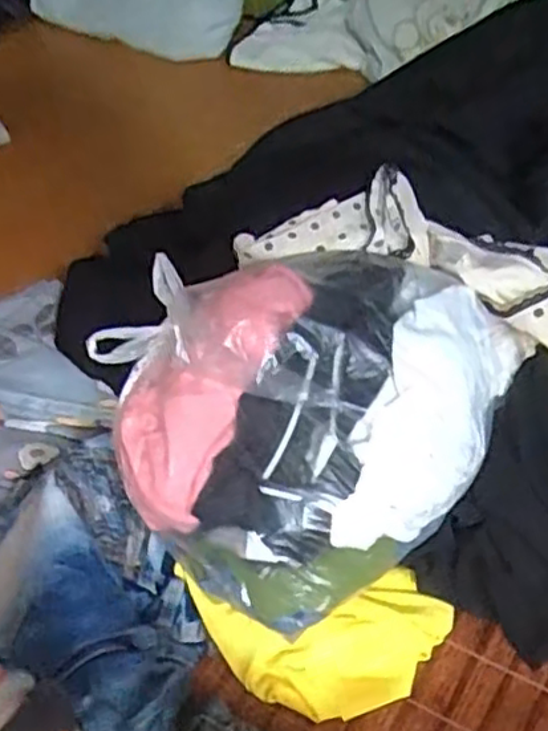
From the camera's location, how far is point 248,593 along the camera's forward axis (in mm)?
571

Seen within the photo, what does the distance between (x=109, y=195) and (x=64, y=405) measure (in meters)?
0.537

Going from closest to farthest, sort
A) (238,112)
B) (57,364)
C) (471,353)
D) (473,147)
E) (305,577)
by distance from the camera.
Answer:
1. (305,577)
2. (471,353)
3. (473,147)
4. (57,364)
5. (238,112)

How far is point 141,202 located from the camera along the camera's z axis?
4.215 ft

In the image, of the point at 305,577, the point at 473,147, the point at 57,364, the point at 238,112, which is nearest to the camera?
the point at 305,577

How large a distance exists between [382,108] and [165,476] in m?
0.503

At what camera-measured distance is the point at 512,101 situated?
0.753 m

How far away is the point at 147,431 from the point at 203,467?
0.205 feet

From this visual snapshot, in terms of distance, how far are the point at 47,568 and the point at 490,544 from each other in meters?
0.324

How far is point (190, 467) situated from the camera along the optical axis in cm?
57.7

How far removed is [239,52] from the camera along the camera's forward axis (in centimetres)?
132.5

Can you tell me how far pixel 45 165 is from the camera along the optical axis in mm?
1234

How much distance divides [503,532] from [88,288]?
0.552 metres

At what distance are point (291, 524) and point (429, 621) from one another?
0.169m

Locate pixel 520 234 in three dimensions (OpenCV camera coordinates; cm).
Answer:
(20.6, -10.6, 69.2)

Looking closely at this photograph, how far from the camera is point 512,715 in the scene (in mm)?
589

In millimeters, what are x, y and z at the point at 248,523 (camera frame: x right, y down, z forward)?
(-18, 112, 554)

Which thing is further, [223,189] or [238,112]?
[238,112]

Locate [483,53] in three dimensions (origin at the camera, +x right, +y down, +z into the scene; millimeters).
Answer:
(205, -298, 837)

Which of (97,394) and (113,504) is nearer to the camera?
(113,504)

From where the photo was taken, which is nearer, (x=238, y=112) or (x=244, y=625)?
(x=244, y=625)

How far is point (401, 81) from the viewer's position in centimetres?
92.9

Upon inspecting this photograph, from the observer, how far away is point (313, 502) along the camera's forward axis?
546 millimetres
